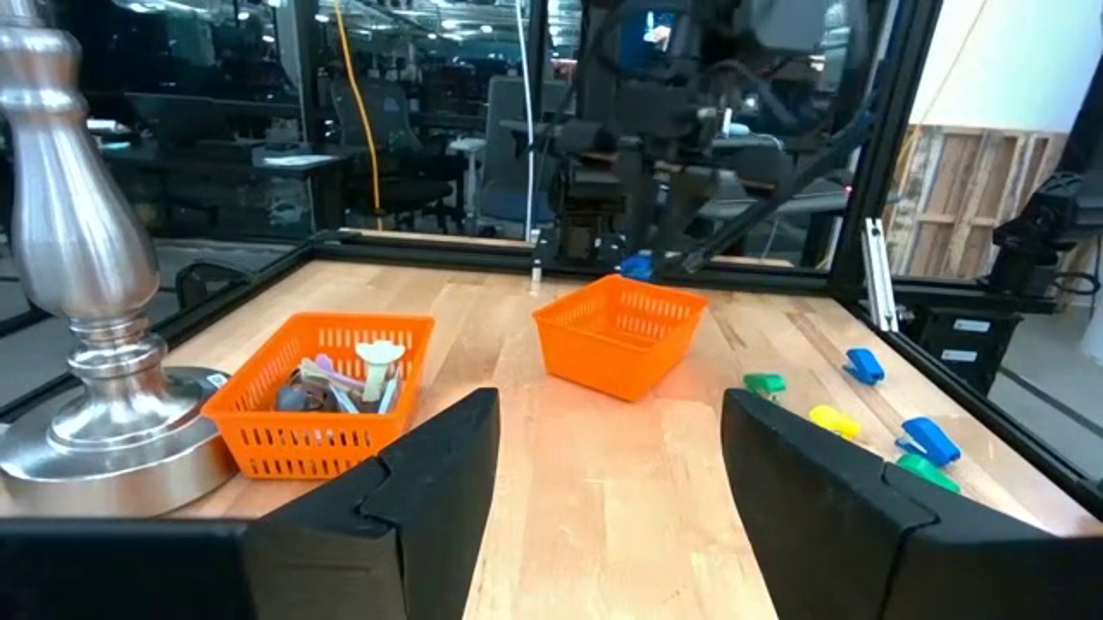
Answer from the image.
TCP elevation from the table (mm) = 187
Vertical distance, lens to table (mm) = 247
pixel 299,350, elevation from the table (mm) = 34
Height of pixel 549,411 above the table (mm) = 0
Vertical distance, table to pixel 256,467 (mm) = 15
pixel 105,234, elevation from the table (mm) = 155
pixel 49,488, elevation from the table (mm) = 30
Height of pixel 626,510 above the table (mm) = 0
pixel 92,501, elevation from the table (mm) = 22
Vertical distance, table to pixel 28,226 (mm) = 161
